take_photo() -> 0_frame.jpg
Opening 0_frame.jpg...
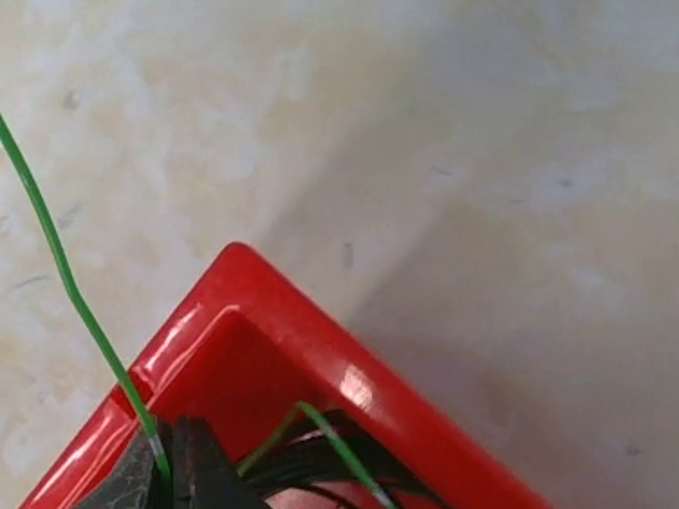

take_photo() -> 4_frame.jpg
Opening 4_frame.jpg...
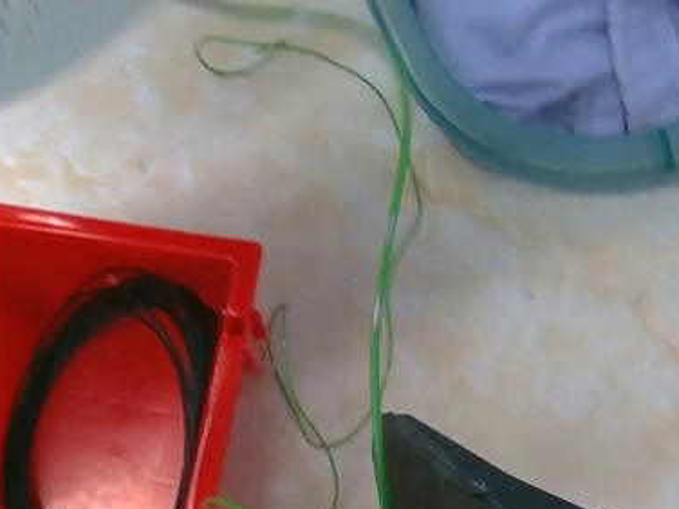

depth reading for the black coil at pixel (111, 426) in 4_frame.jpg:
351 mm
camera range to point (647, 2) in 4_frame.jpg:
358 mm
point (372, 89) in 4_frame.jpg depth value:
409 mm
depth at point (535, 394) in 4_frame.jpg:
363 mm
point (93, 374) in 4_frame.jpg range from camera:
359 mm
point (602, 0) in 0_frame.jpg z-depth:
213 mm
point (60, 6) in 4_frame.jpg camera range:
117 mm
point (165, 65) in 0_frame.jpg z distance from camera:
240 mm
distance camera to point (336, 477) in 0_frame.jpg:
185 mm
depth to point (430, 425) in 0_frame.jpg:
132 mm
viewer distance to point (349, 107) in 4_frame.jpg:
406 mm
